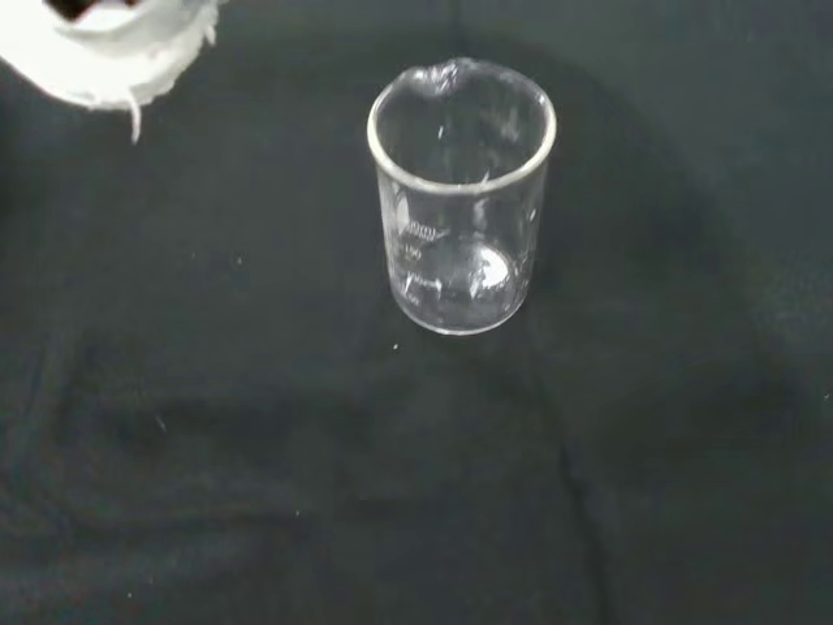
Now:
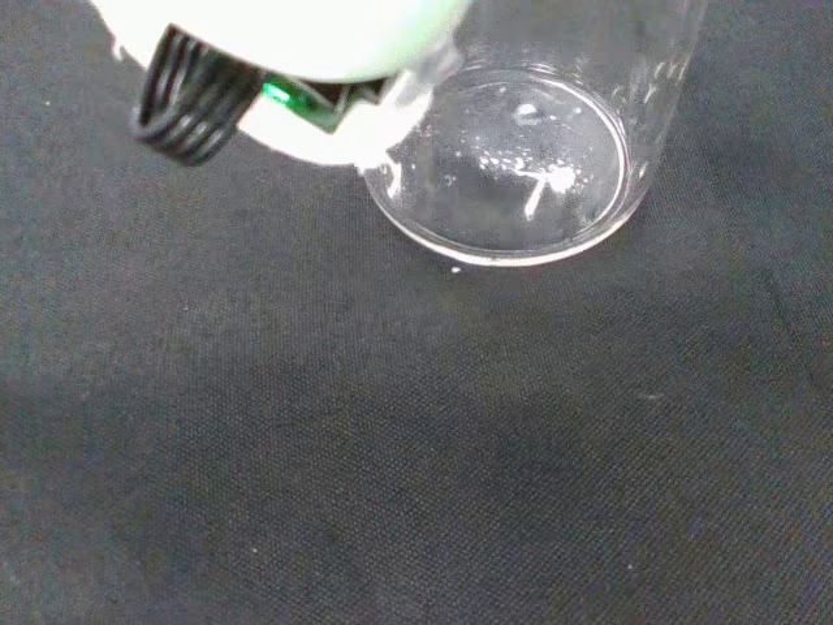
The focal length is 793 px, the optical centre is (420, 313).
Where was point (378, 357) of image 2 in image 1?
[357, 389]
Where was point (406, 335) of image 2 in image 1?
[370, 379]
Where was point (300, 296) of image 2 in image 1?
[321, 359]
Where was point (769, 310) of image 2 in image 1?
[533, 370]
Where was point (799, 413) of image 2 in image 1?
[536, 417]
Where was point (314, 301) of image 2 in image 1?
[328, 362]
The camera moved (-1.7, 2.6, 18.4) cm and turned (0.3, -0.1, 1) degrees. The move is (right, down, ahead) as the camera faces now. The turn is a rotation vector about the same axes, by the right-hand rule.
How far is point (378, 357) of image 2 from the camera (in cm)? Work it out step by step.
In image 1: (357, 389)
Lens distortion: small
Without the rotation = (357, 389) rotated by (-0.3, 0.1, -1) degrees = (360, 394)
Parallax in y = 394 - 357 = 37 px
Pixels from centre = 394 - 313 = 81 px
Depth = (focal length × move down - pixels from centre × move ahead) / parallax = (793 × 2.6 - 81 × 18.4) / 37 = (2061.8 - 1490.4) / 37 = 571.4 / 37 = 15.4 cm
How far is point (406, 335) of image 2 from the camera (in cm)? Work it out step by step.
In image 1: (370, 379)
Lens distortion: small
Without the rotation = (370, 379) rotated by (-0.3, 0.1, -1) degrees = (373, 384)
Parallax in y = 384 - 335 = 49 px
Pixels from centre = 384 - 313 = 71 px
Depth = (focal length × move down - pixels from centre × move ahead) / parallax = (793 × 2.6 - 71 × 18.4) / 49 = (2061.8 - 1306.4) / 49 = 755.4 / 49 = 15.4 cm
